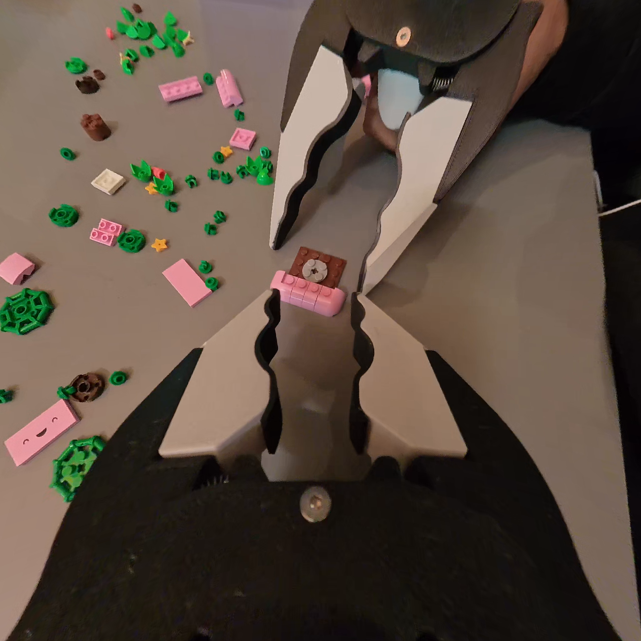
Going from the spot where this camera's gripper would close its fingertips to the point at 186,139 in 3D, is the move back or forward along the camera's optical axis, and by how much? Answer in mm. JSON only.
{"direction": "forward", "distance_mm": 61}

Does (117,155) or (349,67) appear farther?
(117,155)

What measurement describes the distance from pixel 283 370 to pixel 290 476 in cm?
5.5

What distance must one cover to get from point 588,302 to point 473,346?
84 mm

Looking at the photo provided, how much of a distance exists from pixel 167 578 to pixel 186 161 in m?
0.245

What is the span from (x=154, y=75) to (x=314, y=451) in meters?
0.334

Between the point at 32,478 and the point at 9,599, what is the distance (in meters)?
0.049

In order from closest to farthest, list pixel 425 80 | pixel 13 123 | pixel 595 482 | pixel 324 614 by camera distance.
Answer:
pixel 324 614 → pixel 425 80 → pixel 595 482 → pixel 13 123

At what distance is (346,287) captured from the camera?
0.175 meters

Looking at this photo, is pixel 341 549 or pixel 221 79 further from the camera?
pixel 221 79

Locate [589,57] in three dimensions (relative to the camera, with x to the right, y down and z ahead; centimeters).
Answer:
(19.3, -18.9, 19.3)

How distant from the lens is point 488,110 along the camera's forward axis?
113 millimetres

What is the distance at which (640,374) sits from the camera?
146 millimetres

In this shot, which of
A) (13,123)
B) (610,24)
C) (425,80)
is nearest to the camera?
(425,80)

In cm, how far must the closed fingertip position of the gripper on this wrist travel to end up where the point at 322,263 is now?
2.9

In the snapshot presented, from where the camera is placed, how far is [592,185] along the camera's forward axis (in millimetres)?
204

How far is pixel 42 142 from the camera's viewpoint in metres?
0.211

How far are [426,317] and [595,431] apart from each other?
0.353 feet

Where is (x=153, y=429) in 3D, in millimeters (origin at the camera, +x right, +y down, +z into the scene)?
(-42, 27, 67)

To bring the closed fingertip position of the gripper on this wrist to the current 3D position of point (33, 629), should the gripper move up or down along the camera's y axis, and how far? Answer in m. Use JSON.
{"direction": "down", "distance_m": 0.060}

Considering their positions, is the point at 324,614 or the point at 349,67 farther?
the point at 349,67

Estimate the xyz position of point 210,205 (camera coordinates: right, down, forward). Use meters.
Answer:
(-0.079, -0.083, 0.194)

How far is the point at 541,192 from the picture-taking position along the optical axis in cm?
20.2

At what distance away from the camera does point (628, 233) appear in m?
0.186

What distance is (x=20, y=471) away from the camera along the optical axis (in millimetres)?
138

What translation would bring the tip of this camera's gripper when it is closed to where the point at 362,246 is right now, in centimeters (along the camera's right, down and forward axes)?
(2.9, -3.6, 3.2)

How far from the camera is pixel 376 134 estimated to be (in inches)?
6.85
